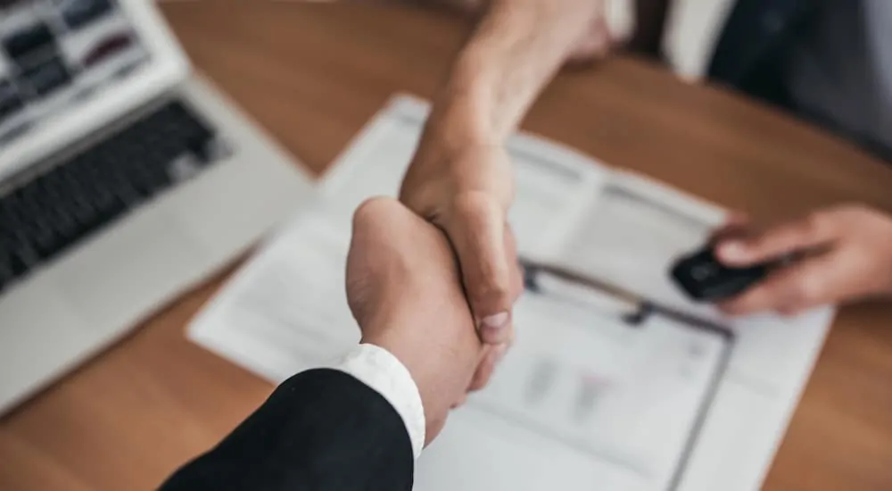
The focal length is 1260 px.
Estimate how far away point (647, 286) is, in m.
0.966
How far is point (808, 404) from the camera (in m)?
0.898
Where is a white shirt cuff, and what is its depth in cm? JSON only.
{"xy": [390, 386], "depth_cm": 73.7}
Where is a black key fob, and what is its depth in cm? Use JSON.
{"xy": [714, 277], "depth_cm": 93.6}
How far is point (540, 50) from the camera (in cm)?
103.4
